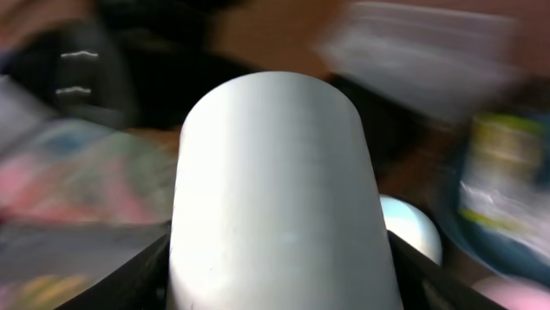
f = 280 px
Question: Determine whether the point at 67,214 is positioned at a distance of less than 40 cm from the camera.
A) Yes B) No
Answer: B)

